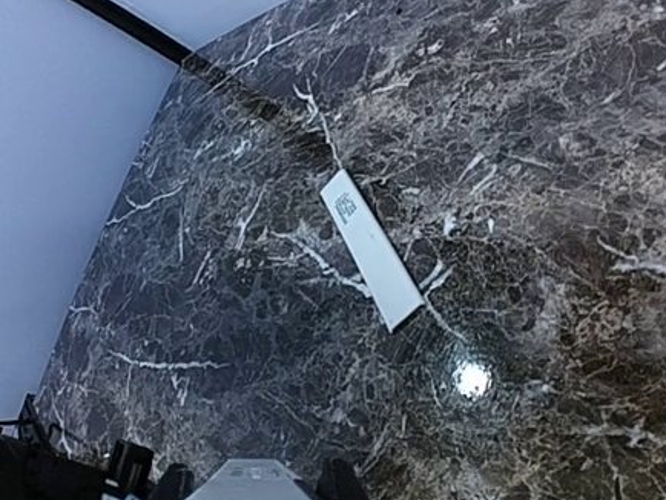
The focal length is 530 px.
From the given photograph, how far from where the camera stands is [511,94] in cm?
32.5

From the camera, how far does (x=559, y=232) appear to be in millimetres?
266

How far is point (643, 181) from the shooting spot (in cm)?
23.8

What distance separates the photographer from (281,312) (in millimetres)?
409

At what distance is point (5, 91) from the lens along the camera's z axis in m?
0.759

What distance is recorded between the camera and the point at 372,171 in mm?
400

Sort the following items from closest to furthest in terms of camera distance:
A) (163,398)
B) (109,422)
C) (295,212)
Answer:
(295,212) → (163,398) → (109,422)

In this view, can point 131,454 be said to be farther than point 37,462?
Yes

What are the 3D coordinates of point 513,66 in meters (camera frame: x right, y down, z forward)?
(0.126, -0.122, 0.331)

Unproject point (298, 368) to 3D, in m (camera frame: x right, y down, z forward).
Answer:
(-0.023, 0.085, 0.368)

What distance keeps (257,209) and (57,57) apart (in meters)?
0.611

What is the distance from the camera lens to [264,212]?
1.590 ft

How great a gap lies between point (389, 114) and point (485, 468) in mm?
276

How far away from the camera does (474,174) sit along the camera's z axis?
1.062 ft

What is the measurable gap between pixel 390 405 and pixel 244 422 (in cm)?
13.7

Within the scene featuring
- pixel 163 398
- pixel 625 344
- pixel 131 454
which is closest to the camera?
pixel 625 344

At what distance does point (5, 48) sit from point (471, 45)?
805 mm

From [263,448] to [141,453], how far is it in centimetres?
9.4

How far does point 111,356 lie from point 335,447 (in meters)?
0.406

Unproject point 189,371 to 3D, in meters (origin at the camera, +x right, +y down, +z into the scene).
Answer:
(-0.131, 0.114, 0.467)

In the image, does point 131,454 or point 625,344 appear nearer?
point 625,344

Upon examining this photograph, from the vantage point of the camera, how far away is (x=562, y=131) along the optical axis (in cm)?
28.6
